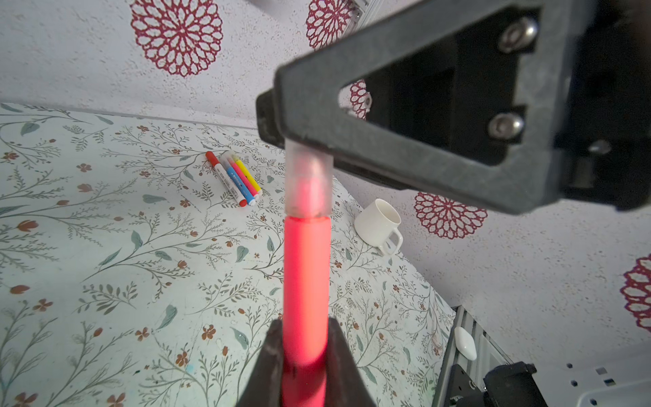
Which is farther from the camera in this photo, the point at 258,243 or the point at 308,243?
the point at 258,243

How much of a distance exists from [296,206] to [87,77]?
0.57 metres

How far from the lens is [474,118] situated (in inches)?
2.85

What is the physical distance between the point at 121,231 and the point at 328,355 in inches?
13.68

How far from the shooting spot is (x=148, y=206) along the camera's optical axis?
0.35 meters

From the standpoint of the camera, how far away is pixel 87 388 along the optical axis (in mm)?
204

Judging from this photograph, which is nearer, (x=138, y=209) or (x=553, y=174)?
(x=553, y=174)

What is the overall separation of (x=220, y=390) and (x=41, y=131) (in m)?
0.43

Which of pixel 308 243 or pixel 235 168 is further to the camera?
pixel 235 168

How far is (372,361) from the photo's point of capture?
37.2 centimetres

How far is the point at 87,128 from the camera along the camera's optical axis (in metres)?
0.39

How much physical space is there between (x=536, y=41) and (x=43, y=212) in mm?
439

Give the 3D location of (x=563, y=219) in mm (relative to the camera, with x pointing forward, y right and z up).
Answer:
(484, 547, -36)

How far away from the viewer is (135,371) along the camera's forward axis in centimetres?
22.7

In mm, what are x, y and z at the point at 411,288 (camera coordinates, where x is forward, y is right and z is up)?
(562, 259, -201)

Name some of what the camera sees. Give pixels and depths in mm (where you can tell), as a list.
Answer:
- translucent tube cap (308, 183)
- slim red plastic pen (306, 275): 68 mm

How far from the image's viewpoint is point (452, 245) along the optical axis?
0.62 metres

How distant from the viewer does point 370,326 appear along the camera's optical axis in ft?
1.37
